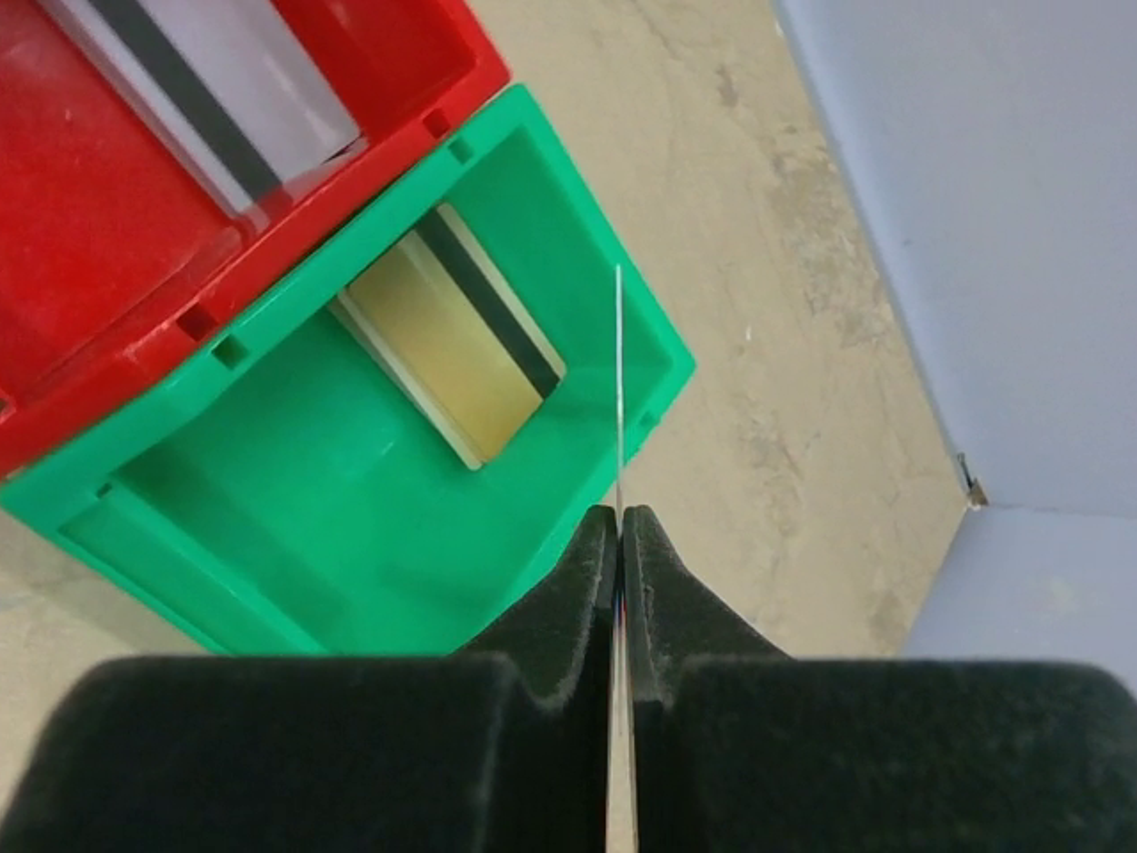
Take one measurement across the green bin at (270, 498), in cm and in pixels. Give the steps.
Actual span ≈ 17.9 cm
Edge pixels: (165, 615), (626, 256)
Span in the image = √((626 - 165)² + (615 - 256)²) = 584 px
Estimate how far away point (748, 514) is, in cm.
44.4
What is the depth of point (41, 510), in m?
0.192
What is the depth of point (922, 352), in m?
0.583
